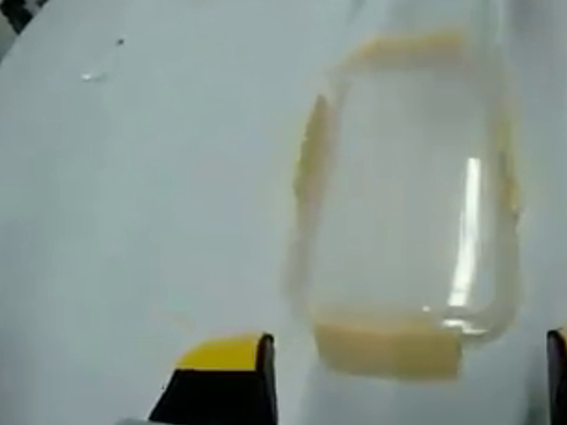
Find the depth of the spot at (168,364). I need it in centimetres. 21.0 cm
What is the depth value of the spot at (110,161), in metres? 0.311 m
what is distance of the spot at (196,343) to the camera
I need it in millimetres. 208 mm
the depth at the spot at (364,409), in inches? 6.3 in
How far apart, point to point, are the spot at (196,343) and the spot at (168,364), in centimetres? 2.4 cm
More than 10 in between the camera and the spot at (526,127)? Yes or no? no
